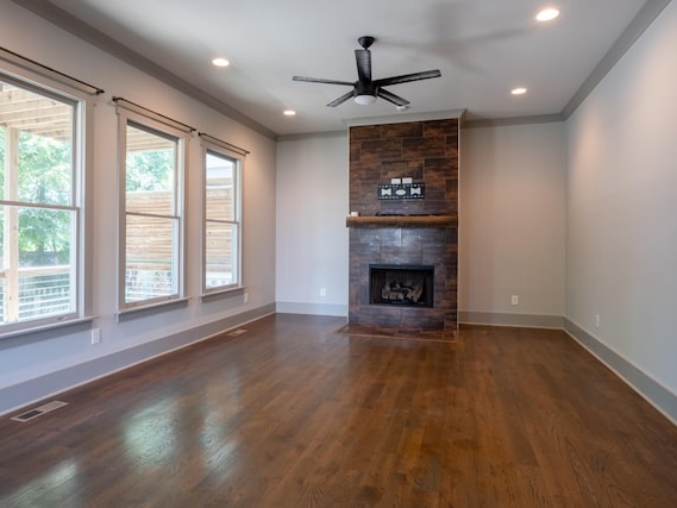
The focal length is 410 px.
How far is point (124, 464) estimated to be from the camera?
6.88 ft

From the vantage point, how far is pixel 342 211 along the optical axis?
659cm

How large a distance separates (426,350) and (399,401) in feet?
5.34

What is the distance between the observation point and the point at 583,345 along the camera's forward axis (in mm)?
4779

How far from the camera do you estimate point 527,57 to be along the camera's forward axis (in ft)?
13.1

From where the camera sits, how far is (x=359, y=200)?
5.94 metres

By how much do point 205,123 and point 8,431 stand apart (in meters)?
3.69

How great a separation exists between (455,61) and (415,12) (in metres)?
1.05

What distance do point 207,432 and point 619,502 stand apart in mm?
2180

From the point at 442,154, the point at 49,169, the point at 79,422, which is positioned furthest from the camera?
the point at 442,154

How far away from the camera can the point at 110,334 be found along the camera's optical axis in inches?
139

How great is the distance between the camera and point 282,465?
2136mm

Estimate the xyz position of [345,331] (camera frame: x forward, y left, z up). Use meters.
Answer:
(5.46, -0.09, -1.04)

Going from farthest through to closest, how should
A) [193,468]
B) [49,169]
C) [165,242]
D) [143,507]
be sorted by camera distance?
[165,242] → [49,169] → [193,468] → [143,507]

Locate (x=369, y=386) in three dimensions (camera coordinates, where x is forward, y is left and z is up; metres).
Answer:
(3.38, -0.25, -1.10)

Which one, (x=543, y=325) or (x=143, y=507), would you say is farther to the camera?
(x=543, y=325)

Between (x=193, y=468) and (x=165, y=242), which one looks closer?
(x=193, y=468)

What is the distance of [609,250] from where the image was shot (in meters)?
3.98

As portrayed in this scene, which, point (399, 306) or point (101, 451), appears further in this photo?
point (399, 306)

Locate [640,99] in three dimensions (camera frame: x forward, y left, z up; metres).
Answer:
(3.33, -2.40, 1.23)

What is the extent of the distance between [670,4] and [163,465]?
4.32m

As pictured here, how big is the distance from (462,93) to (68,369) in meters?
4.93

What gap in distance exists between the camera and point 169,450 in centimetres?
226
